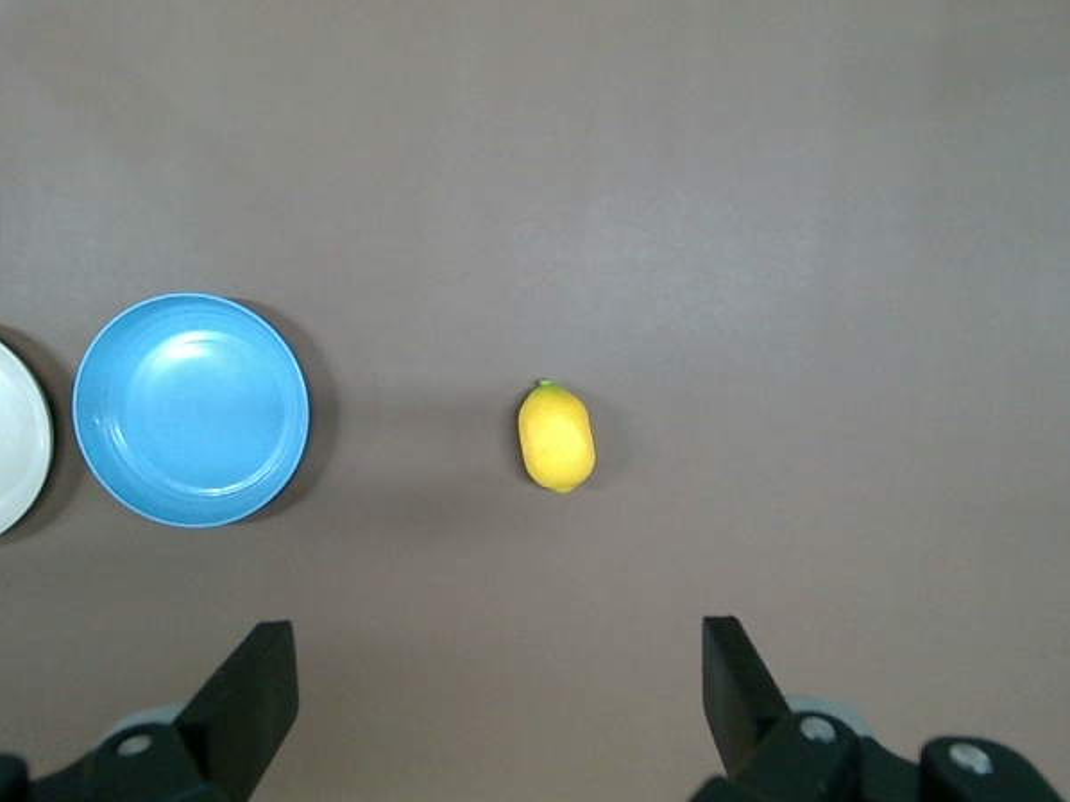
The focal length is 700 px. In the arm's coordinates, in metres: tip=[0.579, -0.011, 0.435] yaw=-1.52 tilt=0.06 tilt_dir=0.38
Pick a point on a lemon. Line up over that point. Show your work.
Lemon: pixel (555, 435)
Going straight down, the gripper lands at: (537, 422)
Offset right in the picture ≈ 0.015 m
Offset up in the picture ≈ -0.009 m
Picture right, in the arm's axes = (cos(yaw), sin(yaw)) = (cos(-1.52), sin(-1.52)) = (0.051, -0.999)
Picture up, in the arm's axes = (-sin(yaw), cos(yaw)) = (0.999, 0.051)
Move = offset right × picture right + offset up × picture up = 0.015 × (0.051, -0.999) + (-0.009) × (0.999, 0.051) = (-0.008, -0.015) m
New position = tip + move = (0.579, -0.011) + (-0.008, -0.015) = (0.571, -0.026) m
Distance to move = √((-0.008)² + (-0.015)²) = 0.017 m
Lined up before the move (within 0.02 m)? 0.017 < 0.02, so yes
